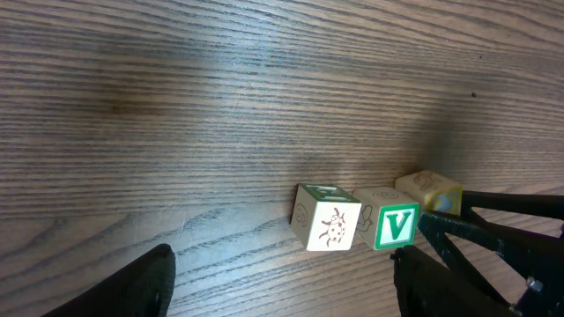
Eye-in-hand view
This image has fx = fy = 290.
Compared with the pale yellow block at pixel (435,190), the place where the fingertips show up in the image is lower.
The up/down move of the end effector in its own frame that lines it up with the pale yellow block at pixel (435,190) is 1 inch down.
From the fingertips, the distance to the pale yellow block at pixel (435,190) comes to 5 inches.
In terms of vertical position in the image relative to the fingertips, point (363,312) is further down.
